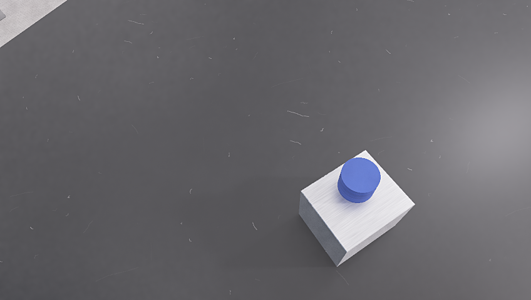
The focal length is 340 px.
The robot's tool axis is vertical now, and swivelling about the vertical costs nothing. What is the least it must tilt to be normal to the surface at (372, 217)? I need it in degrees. 0°
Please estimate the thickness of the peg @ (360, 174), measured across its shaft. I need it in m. 0.03 metres
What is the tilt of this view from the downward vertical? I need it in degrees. 29°
